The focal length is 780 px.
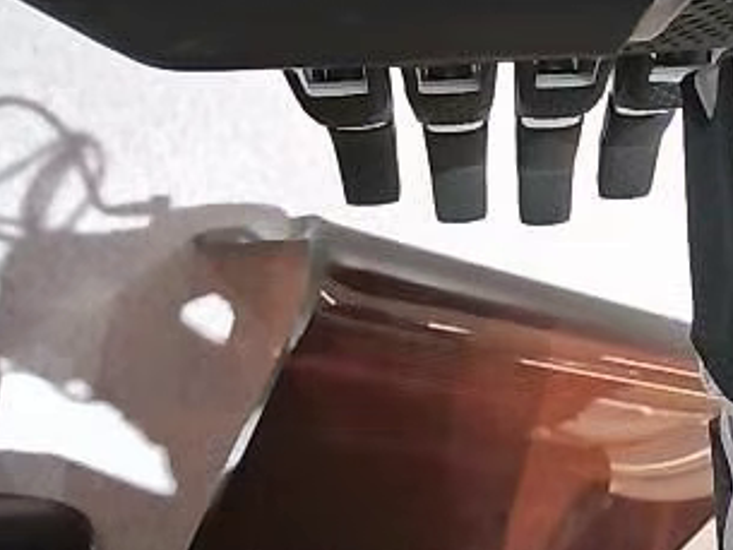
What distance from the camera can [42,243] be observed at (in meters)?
0.56

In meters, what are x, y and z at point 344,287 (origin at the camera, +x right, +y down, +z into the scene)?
(-0.006, 0.004, 0.263)

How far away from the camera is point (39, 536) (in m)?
0.52

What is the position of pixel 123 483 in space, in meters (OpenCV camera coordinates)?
(-0.160, 0.141, 0.561)

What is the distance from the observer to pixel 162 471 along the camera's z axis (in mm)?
569

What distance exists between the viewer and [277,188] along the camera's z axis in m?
0.61

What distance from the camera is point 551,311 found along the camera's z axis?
30.8cm

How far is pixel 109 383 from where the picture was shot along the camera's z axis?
22.15 inches

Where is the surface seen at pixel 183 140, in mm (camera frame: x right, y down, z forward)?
(-129, -98, 594)

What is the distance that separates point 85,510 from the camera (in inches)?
21.74

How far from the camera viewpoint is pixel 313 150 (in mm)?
625

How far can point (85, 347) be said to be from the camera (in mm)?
561
